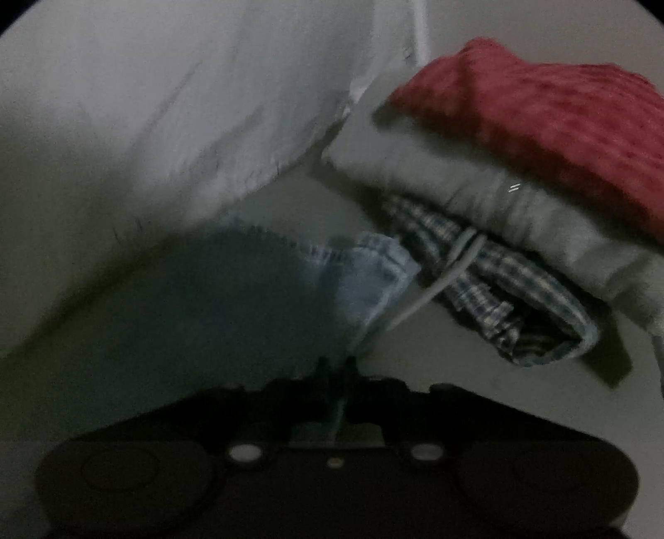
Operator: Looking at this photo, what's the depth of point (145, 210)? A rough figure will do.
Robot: The distance from the camera to point (145, 210) is 25 cm.
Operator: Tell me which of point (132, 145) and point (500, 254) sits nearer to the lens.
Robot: Checking point (132, 145) against point (500, 254), the one with less depth is point (500, 254).
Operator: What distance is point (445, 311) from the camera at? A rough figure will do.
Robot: The camera is separated from point (445, 311) by 19 cm.
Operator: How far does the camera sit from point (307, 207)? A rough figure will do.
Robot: The distance between the camera and point (307, 207) comes out to 29 cm.
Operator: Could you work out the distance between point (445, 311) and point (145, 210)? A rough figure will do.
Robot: A straight line from point (445, 311) to point (145, 210) would be 28 cm long.
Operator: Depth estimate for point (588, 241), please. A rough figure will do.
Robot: Point (588, 241) has a depth from the camera of 11 cm.
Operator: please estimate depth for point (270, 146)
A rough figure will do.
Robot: Point (270, 146) sits 31 cm from the camera.
